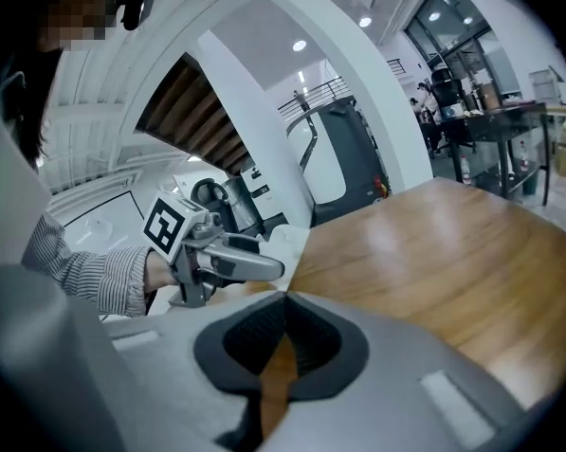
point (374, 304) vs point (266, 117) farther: Point (266, 117)
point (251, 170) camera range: 1.8 m
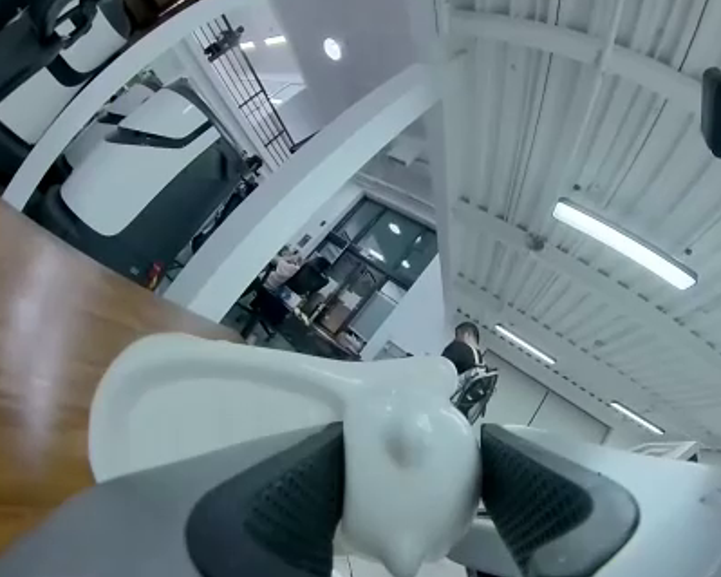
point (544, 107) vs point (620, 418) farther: Point (620, 418)
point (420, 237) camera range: 6.7 m
